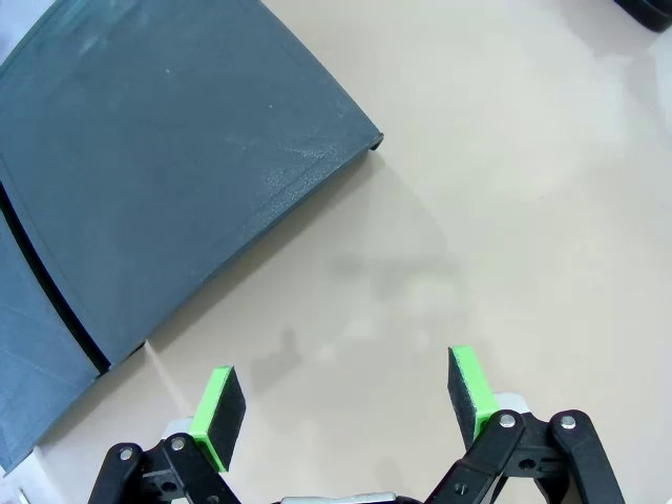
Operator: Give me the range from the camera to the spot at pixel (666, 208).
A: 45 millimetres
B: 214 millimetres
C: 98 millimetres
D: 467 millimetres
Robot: B
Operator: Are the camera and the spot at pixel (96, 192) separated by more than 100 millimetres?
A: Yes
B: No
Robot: A
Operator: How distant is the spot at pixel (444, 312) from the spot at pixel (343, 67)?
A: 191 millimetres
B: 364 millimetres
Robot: A
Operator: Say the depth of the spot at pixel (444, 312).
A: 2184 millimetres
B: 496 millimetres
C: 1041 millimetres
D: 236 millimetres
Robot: D
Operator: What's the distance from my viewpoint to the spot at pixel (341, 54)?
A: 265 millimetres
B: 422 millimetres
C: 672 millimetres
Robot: A
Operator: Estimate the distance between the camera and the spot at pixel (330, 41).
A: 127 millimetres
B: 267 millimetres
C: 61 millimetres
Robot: B
